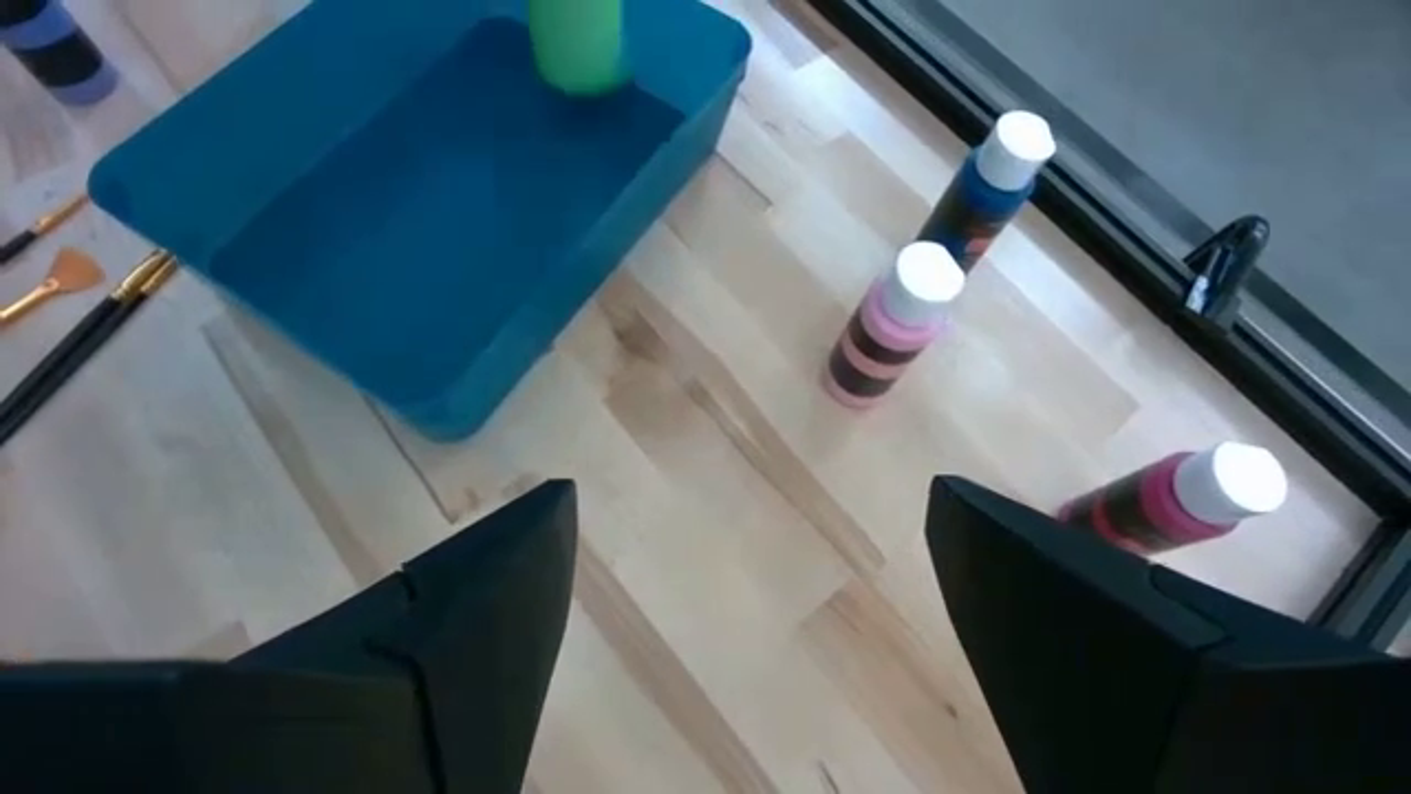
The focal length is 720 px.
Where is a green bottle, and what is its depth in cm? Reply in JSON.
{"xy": [596, 47], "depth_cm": 36.4}
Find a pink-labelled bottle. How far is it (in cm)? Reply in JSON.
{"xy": [1182, 499], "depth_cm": 26.6}
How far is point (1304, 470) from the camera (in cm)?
36.3
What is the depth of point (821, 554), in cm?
32.6
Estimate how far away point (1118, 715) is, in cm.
6.7
